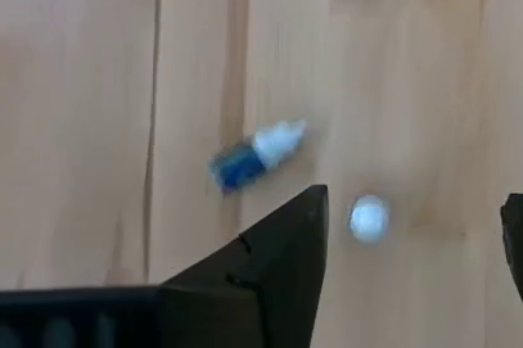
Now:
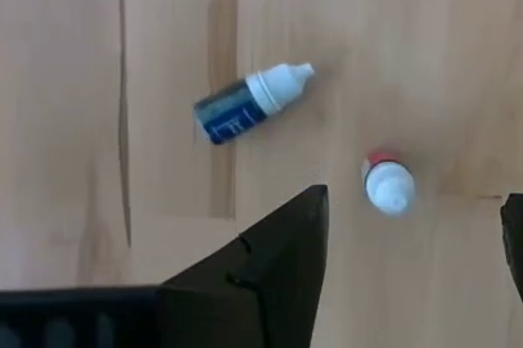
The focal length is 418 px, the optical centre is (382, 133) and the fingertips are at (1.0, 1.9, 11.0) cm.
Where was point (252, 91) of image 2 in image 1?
[256, 148]
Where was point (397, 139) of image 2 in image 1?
[374, 186]
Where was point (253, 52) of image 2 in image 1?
[258, 120]
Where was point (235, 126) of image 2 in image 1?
[241, 177]
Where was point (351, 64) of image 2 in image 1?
[335, 127]
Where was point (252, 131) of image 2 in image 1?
[254, 183]
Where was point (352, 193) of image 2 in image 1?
[339, 232]
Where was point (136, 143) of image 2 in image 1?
[158, 197]
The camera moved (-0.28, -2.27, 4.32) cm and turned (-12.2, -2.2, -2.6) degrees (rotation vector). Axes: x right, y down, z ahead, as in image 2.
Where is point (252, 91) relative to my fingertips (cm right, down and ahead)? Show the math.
In image 1: (256, 148)
Lens distortion: small
Without the rotation = (256, 148) rotated by (12.2, 2.2, 2.6) degrees = (273, 53)
Disparity in y = 53 − 91 = -38 px
Pixels from centre = 53 − 133 = -80 px
Depth = (focal length × move down − pixels from centre × move ahead) / disparity = (418 × (-2.27) − (-80) × 4.32) / (-38) = (-948.86 − (-345.6)) / (-38) = -603.26 / (-38) = 15.9 cm
Right of the camera = (x − centre x) × depth / focal length = (252 − 382) × 15.9 / 418 = -4.9 cm
Down from the camera = (y − centre y) × depth / focal length = (91 − 133) × 15.9 / 418 = -1.6 cm
Offset = (right, down, depth) − fingertips = (-4.9, -1.6, 15.9) − (1.0, 1.9, 11.0) = (-5.9, -3.5, 4.9) cm
Would the fingertips close on that exact spot? no
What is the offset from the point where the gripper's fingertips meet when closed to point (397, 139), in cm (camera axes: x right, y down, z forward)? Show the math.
In image 1: (374, 186)
Lens distortion: small
Without the rotation = (374, 186) rotated by (12.2, 2.2, 2.6) degrees = (390, 97)
Disparity in y = 97 − 139 = -42 px
Pixels from centre = 97 − 133 = -36 px
Depth = (focal length × move down − pixels from centre × move ahead) / disparity = (418 × (-2.27) − (-36) × 4.32) / (-42) = (-948.86 − (-155.52)) / (-42) = -793.34 / (-42) = 18.9 cm
Right of the camera = (x − centre x) × depth / focal length = (397 − 382) × 18.9 / 418 = 0.7 cm
Down from the camera = (y − centre y) × depth / focal length = (139 − 133) × 18.9 / 418 = 0.3 cm
Offset = (right, down, depth) − fingertips = (0.7, 0.3, 18.9) − (1.0, 1.9, 11.0) = (-0.3, -1.6, 7.9) cm
Would the fingertips close on that exact spot? no
